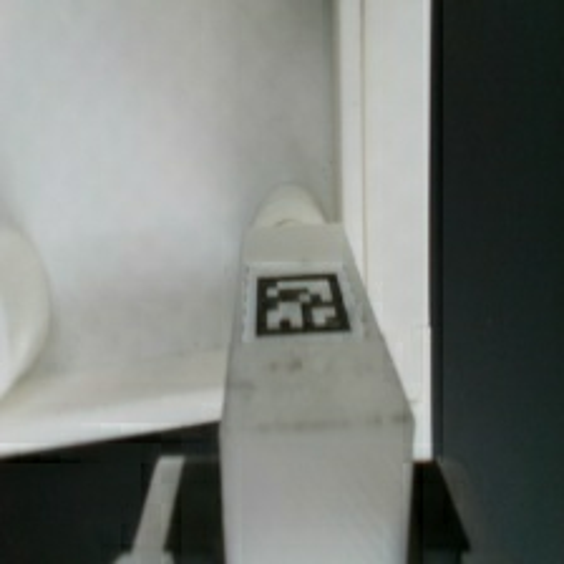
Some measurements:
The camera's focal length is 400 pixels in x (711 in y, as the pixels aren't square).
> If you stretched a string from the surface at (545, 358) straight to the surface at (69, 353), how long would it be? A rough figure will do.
20 cm
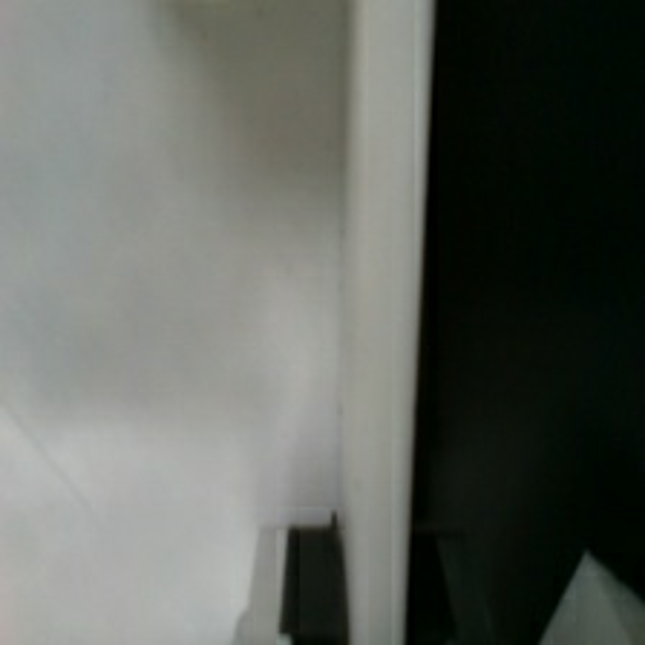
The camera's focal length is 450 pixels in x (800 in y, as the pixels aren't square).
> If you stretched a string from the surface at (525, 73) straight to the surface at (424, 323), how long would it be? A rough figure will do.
3 cm
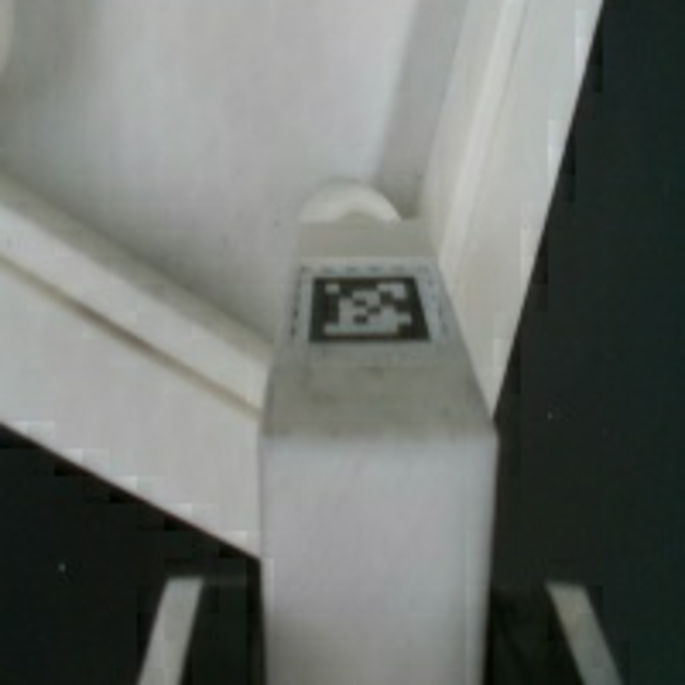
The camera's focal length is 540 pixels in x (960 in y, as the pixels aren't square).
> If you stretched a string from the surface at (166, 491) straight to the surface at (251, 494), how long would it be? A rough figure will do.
2 cm
